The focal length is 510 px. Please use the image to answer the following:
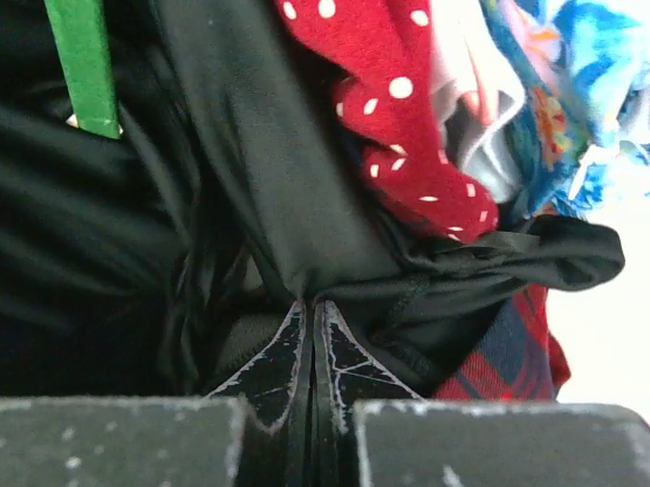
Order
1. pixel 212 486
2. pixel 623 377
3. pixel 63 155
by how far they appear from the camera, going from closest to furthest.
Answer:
1. pixel 212 486
2. pixel 63 155
3. pixel 623 377

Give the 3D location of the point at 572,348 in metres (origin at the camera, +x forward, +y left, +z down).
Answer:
(0.380, -0.186, 0.079)

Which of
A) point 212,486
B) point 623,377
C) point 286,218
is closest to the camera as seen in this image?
point 212,486

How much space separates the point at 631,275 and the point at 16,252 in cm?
40.6

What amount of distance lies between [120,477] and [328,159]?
125 millimetres

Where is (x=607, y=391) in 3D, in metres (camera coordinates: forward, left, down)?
(0.364, -0.204, 0.107)

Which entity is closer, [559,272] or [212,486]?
[212,486]

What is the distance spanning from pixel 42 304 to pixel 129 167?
0.083 m

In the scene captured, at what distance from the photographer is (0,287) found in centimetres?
24.6

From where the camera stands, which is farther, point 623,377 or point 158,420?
point 623,377

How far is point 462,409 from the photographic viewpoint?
0.112 feet

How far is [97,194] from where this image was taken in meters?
0.243

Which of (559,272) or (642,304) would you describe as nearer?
(559,272)

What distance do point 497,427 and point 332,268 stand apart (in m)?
0.130

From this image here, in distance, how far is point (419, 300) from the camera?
16.5 centimetres

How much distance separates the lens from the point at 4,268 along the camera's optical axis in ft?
0.810

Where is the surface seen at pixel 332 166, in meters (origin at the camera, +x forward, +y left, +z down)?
(0.149, -0.002, -0.022)

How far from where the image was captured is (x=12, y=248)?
24.7 centimetres

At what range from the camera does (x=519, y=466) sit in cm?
3.1

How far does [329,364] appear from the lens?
94 millimetres

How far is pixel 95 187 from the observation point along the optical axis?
245mm

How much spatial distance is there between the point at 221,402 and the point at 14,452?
0.013 meters

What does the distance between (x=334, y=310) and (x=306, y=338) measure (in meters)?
0.023
